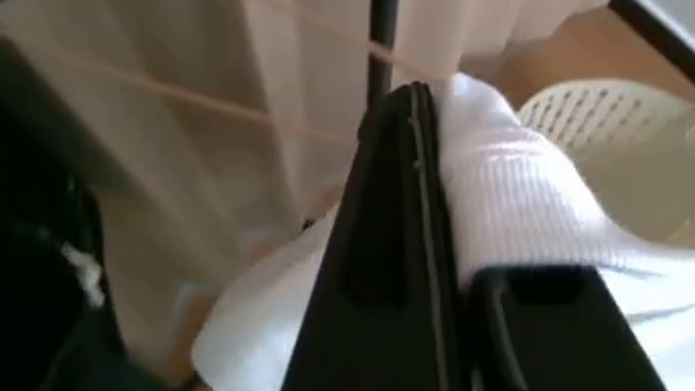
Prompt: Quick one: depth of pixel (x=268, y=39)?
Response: approximately 83.0 cm

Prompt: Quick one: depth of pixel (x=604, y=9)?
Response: approximately 164.9 cm

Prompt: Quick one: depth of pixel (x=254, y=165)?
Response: approximately 110.4 cm

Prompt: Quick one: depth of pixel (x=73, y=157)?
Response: approximately 78.6 cm

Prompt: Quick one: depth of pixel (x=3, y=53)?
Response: approximately 57.2 cm

